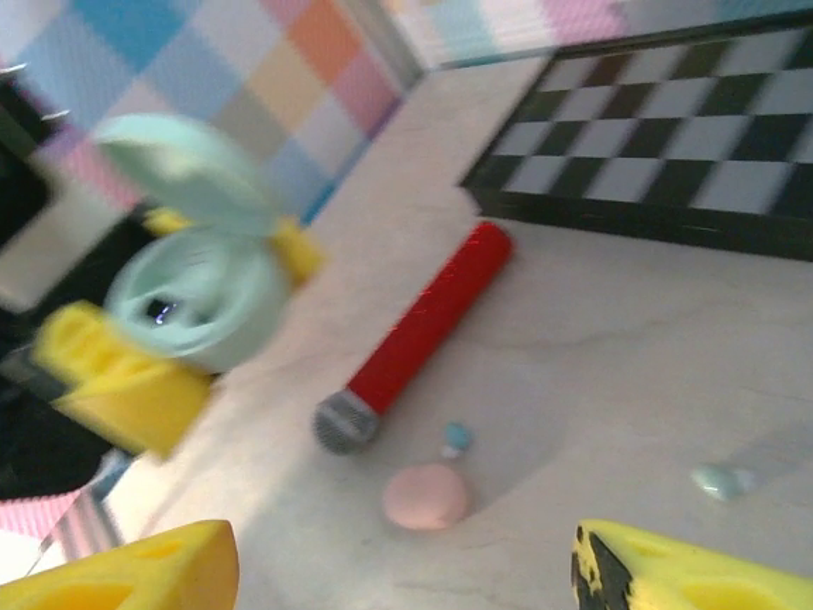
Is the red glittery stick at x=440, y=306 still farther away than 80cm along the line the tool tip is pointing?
No
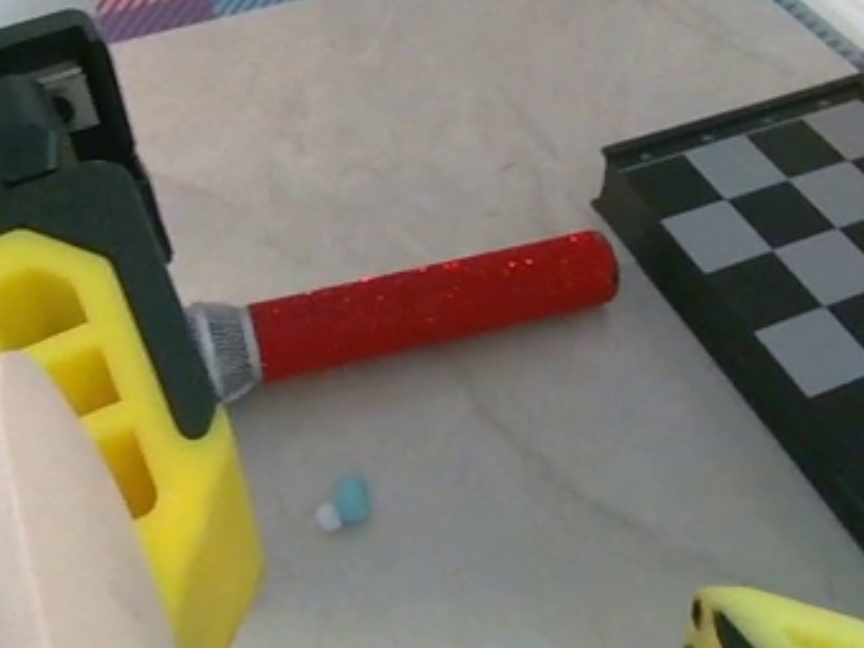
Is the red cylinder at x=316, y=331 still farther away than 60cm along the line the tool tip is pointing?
No
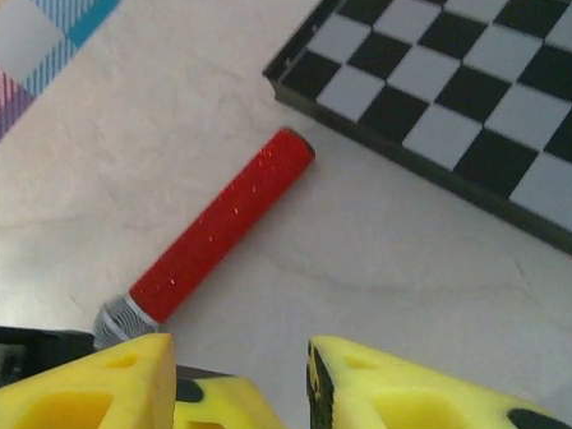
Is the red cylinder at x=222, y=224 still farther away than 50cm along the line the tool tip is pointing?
No
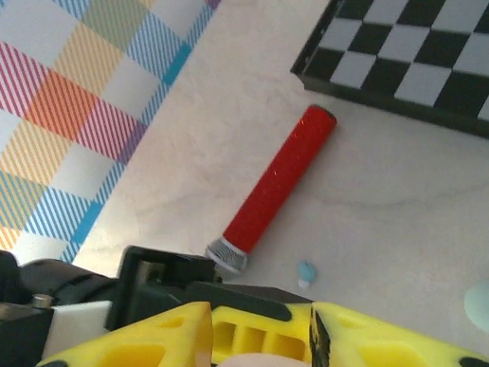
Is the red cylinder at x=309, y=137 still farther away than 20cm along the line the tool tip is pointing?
Yes
